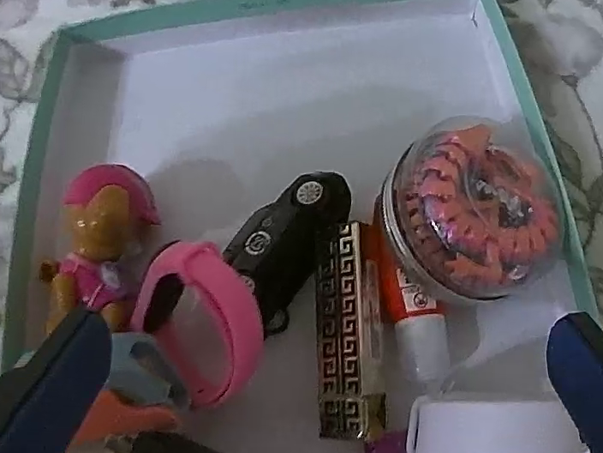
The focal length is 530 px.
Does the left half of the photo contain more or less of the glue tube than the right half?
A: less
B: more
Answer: A
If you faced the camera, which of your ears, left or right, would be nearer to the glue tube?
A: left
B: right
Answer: A
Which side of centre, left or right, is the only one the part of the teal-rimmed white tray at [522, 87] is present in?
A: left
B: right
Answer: B
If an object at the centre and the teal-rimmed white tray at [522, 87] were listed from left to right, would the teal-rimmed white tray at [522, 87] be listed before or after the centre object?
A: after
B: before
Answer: A
